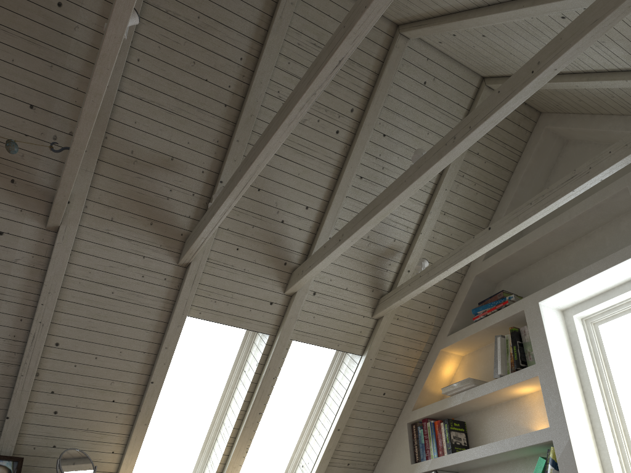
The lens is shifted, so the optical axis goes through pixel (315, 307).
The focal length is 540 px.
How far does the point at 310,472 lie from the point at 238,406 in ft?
2.41

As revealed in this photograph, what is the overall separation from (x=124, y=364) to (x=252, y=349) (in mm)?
736

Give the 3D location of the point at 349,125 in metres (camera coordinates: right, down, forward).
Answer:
(0.17, -0.93, 2.76)

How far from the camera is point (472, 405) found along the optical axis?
3.24m

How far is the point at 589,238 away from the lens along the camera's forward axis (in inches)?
116

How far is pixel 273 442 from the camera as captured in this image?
365 cm

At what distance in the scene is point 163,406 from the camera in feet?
10.6

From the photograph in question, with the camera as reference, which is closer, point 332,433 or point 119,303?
point 119,303

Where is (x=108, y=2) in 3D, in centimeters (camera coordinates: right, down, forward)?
(-83, -123, 219)

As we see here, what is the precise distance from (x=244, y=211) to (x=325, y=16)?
0.98 meters

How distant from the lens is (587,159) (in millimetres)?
3079

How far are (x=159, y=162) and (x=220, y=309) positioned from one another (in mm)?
806

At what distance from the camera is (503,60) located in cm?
260

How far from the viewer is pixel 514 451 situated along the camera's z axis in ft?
9.37

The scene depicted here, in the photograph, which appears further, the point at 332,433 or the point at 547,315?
the point at 332,433

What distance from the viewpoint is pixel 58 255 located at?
2.42 m

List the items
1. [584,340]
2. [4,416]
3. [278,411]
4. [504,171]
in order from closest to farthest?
[4,416] → [584,340] → [504,171] → [278,411]

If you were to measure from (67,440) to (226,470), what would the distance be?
35.5 inches

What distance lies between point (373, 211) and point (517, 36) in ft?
3.07

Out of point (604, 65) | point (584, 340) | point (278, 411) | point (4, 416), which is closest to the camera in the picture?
point (604, 65)

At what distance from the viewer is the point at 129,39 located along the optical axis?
2.22 m

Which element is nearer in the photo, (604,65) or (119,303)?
(604,65)

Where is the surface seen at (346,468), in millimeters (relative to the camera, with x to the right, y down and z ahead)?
(209, 1089, 3638)
